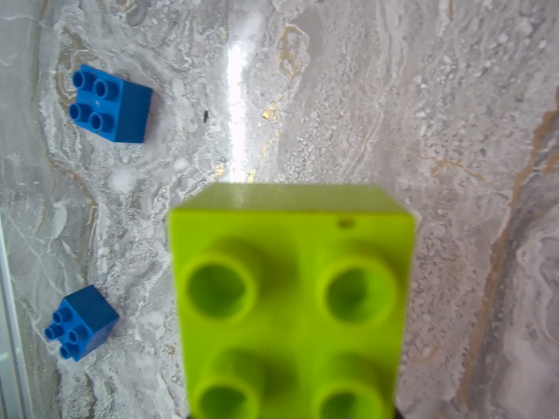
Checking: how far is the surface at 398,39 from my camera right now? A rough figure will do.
4 in

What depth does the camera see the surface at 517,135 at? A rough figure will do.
4 in

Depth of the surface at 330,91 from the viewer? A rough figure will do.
5 in

